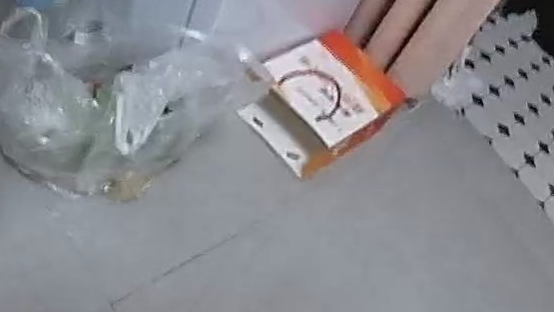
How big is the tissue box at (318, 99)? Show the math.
Real span ≈ 22.1 cm
Endpoints: (277, 56), (360, 143)
Span in the image = √((360 − 277)² + (143 − 56)²) = 120 px
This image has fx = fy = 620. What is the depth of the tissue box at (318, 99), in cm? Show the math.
Distance from the camera = focal length × real span ÷ span in the image = 620 × 22.1 ÷ 120 = 114.2 cm
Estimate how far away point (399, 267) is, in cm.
108.4
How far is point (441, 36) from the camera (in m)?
1.096
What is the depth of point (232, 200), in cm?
105.1
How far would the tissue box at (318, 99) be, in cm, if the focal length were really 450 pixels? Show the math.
Distance from the camera = focal length × real span ÷ span in the image = 450 × 22.1 ÷ 120 = 82.9 cm
